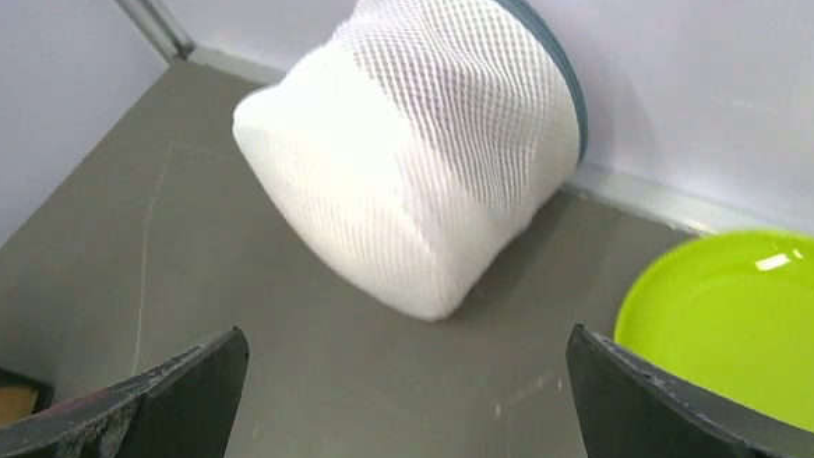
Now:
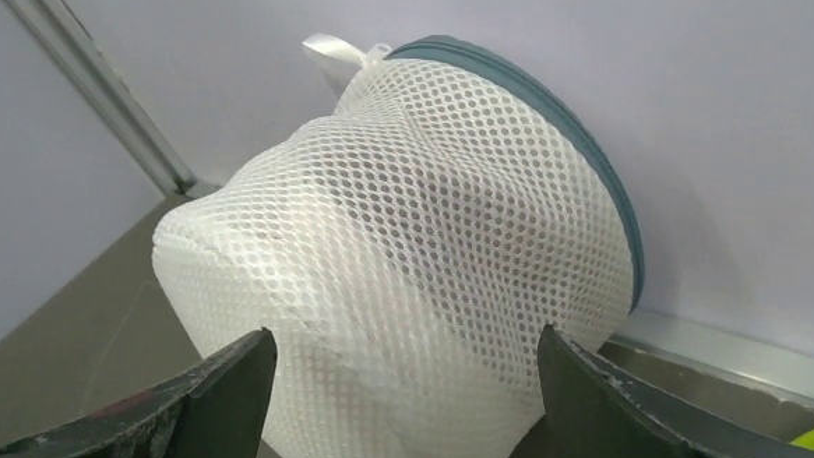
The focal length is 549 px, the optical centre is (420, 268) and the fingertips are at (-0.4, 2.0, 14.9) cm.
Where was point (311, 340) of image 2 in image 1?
[373, 183]
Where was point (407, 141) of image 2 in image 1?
[428, 46]
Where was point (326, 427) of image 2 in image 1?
[379, 241]
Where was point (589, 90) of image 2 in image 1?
out of view
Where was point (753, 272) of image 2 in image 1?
[664, 139]
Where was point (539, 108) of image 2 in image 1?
[520, 17]
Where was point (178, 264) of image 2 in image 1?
[264, 137]
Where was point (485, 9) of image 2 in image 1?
out of view
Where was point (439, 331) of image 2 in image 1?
[452, 178]
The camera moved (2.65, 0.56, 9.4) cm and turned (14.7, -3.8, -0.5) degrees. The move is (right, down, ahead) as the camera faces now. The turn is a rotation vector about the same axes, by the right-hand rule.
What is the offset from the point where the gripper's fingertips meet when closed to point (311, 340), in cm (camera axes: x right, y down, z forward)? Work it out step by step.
Same point in image 1: (373, 183)
Lens distortion: small
Without the rotation = (373, 183) rotated by (-14.7, 3.8, 0.5) degrees = (410, 325)
Parallax in x = 410 − 311 = 99 px
Pixels from centre = 410 − 420 = -10 px
Depth = (focal length × move right − pixels from centre × move ahead) / parallax = (549 × 2.65 − (-10) × 9.4) / 99 = (1454.85 − (-94)) / 99 = 1548.85 / 99 = 15.6 cm
Right of the camera = (x − centre x) × depth / focal length = (311 − 420) × 15.6 / 549 = -3.1 cm
Down from the camera = (y − centre y) × depth / focal length = (340 − 268) × 15.6 / 549 = 2.0 cm
From the fingertips = (right, down, depth) − fingertips = (-3.1, 2.0, 15.6) − (-0.4, 2.0, 14.9) = (-2.7, 0.0, 0.7) cm
Between the fingers? maybe
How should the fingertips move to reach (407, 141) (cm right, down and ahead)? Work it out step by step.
Same point in image 1: (428, 46)
Lens distortion: small
Without the rotation = (428, 46) rotated by (-14.7, 3.8, 0.5) degrees = (464, 197)
Parallax in x = 464 − 407 = 57 px
Pixels from centre = 464 − 420 = 44 px
Depth = (focal length × move right − pixels from centre × move ahead) / parallax = (549 × 2.65 − 44 × 9.4) / 57 = (1454.85 − 413.6) / 57 = 1041.25 / 57 = 18.3 cm
Right of the camera = (x − centre x) × depth / focal length = (407 − 420) × 18.3 / 549 = -0.4 cm
Down from the camera = (y − centre y) × depth / focal length = (141 − 268) × 18.3 / 549 = -4.2 cm
From the fingertips = (right, down, depth) − fingertips = (-0.4, -4.2, 18.3) − (-0.4, 2.0, 14.9) = (0.0, -6.2, 3.4) cm
Between the fingers? no
